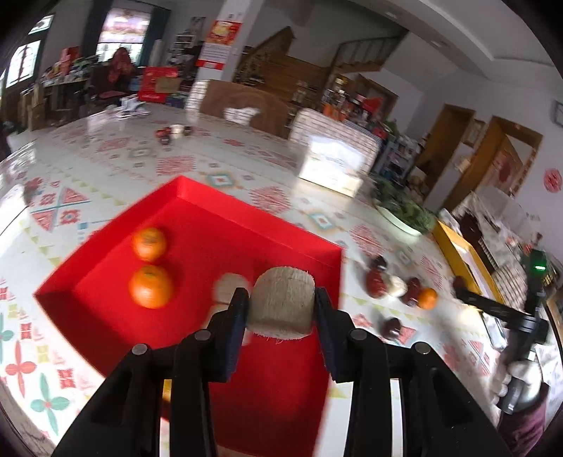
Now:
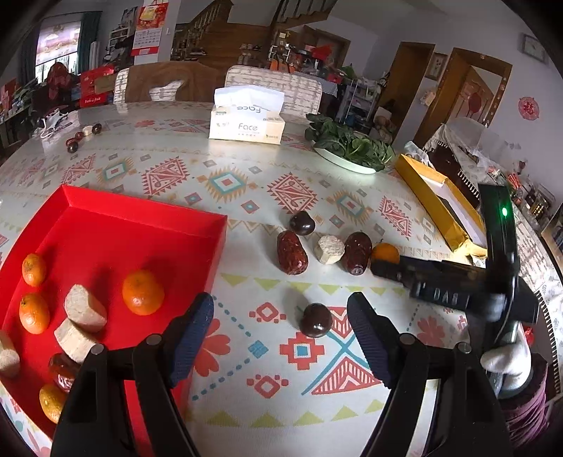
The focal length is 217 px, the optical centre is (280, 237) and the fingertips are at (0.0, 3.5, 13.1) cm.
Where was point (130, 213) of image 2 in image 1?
[257, 225]
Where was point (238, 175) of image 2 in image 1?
[328, 216]
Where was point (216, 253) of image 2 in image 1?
[341, 273]
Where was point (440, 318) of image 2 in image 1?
[458, 348]
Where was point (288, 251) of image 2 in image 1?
[378, 281]
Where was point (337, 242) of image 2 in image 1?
[401, 282]
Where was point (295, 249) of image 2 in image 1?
[381, 281]
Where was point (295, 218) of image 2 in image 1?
[376, 259]
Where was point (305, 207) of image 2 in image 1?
[376, 253]
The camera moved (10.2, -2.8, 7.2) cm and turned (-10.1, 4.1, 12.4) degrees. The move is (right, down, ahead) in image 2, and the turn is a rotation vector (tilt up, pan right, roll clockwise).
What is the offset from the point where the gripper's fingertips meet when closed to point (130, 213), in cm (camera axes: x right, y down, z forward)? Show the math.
Match in image 1: (257, 225)
Lens distortion: too large to triangulate
Depth: about 18.6 cm
Right of the camera: about -15.8 cm
Down from the camera: about -2.5 cm
Offset = (right, down, depth) - fingertips = (-15.8, -2.5, 18.6) - (0.0, 3.5, 13.1) = (-15.8, -6.0, 5.5) cm
Between the fingers? no
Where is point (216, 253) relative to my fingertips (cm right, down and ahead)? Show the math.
Match in image 1: (341, 273)
Lens distortion: small
With the camera's turn undone = (341, 273) rotated by (10.1, -4.1, -12.4) degrees = (326, 223)
Parallax in x = 326 - 216 = 110 px
Pixels from centre = 326 - 280 = 46 px
Depth = (focal length * move right - pixels from centre * move ahead) / parallax = (217 * 10.2 - 46 * 7.2) / 110 = (2213.4 - 331.2) / 110 = 1882.2 / 110 = 17.1 cm
Right of the camera: about -5.2 cm
Down from the camera: about 1.3 cm
Offset = (right, down, depth) - fingertips = (-5.2, 1.3, 17.1) - (0.0, 3.5, 13.1) = (-5.2, -2.2, 4.0) cm
Between the fingers? no
